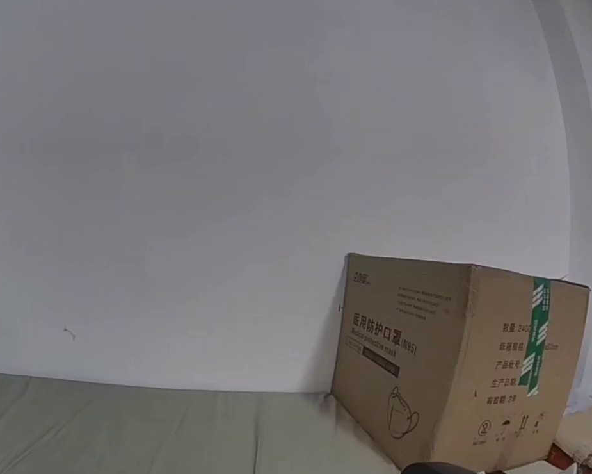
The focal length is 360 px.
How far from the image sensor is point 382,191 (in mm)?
1322

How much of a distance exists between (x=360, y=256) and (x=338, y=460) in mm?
637

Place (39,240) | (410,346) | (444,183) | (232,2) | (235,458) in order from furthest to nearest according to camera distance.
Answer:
(444,183) → (232,2) → (39,240) → (410,346) → (235,458)

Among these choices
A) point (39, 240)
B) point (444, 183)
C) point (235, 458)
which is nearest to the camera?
point (235, 458)

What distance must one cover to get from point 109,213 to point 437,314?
0.972 meters

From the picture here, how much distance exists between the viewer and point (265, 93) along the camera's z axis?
1214 mm

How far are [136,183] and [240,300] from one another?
0.509 metres

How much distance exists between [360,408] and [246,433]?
1.231 feet

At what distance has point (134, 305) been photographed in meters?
1.053

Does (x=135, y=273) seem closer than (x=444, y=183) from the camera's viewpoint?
Yes

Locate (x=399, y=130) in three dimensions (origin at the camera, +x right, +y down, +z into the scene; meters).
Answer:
(0.406, -0.403, 1.357)

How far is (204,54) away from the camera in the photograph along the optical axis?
1158mm

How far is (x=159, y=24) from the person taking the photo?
111.5 centimetres

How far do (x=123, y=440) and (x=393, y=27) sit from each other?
5.699 ft

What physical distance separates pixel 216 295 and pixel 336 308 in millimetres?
426

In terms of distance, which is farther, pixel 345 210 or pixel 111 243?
pixel 345 210

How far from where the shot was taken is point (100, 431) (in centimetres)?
69.5

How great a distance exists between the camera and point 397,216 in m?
1.337

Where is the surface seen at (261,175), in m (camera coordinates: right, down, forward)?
(-0.108, -0.204, 1.198)

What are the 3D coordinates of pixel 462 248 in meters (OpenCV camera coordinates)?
(0.683, 0.025, 1.420)

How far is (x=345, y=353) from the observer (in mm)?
1199

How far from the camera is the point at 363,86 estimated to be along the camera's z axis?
1.325m

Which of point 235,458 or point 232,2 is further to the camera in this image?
point 232,2
